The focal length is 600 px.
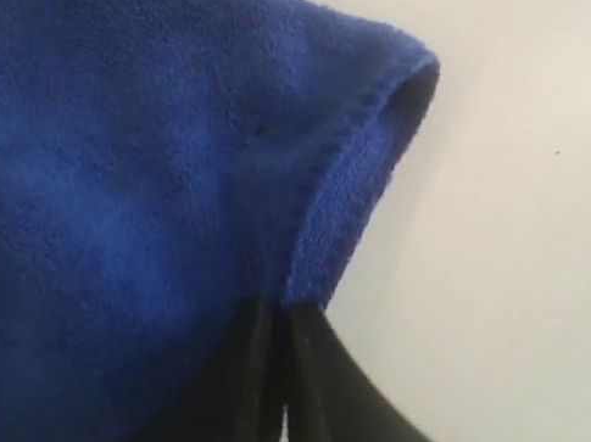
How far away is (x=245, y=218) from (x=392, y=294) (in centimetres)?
5.1

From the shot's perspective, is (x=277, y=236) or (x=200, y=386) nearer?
(x=200, y=386)

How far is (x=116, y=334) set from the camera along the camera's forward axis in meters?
0.139

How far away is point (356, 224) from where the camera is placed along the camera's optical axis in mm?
142

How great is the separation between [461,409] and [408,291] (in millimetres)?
33

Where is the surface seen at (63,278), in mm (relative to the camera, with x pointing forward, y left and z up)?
(139, 54, -13)

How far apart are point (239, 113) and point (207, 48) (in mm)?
17

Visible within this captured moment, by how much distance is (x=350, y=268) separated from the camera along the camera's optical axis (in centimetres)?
16.2

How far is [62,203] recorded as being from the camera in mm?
140

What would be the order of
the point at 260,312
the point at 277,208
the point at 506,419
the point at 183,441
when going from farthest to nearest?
the point at 506,419
the point at 277,208
the point at 260,312
the point at 183,441

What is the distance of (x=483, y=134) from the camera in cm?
16.5

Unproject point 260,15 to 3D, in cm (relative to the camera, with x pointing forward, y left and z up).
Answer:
(13.8, 0.8, 4.8)

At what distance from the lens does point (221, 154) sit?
0.141 m

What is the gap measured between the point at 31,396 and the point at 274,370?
65 mm

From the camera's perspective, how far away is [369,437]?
74mm

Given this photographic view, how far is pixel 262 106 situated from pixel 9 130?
6.0 centimetres

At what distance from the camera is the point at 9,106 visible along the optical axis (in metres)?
0.139

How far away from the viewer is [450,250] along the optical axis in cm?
16.3

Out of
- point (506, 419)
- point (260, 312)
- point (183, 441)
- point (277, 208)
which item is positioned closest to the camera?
point (183, 441)

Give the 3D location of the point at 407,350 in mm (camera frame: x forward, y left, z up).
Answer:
(161, -29, -34)

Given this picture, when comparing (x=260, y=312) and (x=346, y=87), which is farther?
(x=346, y=87)

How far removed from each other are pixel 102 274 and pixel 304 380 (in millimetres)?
70
